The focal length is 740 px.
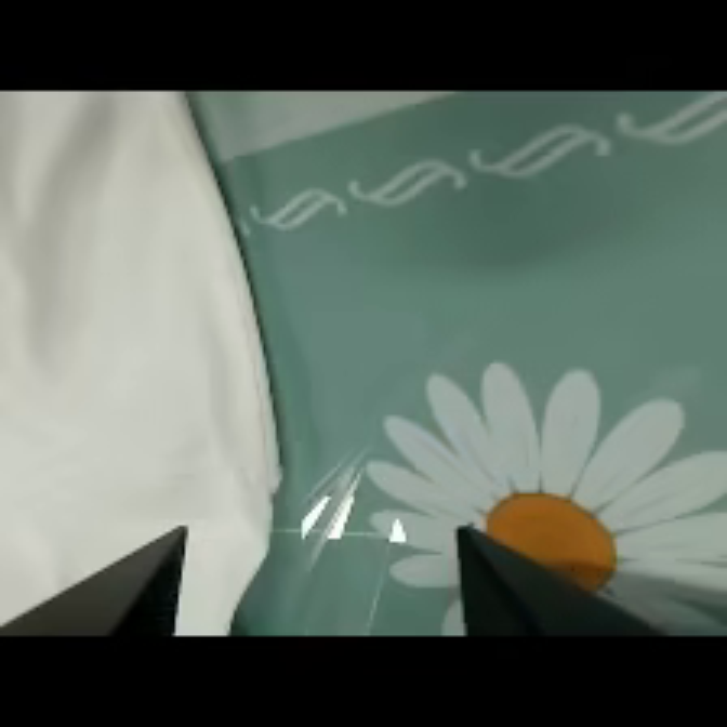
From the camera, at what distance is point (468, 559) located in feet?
0.61

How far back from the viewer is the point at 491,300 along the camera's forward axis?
197 mm

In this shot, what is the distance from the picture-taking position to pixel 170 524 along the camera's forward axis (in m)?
0.32

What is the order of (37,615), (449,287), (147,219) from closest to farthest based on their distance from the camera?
(37,615) → (449,287) → (147,219)

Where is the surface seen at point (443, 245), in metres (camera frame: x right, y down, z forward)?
(0.034, -0.042, 0.198)

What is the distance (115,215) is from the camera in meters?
0.25

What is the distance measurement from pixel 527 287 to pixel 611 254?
0.02m

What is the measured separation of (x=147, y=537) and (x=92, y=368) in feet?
0.27

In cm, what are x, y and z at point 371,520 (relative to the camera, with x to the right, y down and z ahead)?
(1.9, 4.0, 25.6)

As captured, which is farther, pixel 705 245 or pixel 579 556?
pixel 579 556

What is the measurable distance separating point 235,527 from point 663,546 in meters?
0.16

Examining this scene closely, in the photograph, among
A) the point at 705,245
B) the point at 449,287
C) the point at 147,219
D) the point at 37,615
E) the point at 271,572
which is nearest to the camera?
the point at 37,615

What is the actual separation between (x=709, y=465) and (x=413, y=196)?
101 millimetres

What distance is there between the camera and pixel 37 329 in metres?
0.30

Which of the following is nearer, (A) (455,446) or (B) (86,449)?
(A) (455,446)

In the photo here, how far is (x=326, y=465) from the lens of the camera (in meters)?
0.26

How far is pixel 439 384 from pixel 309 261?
5.3 centimetres

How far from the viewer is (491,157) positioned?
0.595 feet

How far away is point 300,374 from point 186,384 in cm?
5.2

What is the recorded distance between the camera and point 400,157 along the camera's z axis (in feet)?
0.63

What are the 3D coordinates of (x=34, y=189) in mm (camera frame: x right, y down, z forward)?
(-100, -77, 267)

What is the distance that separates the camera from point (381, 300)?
215 mm
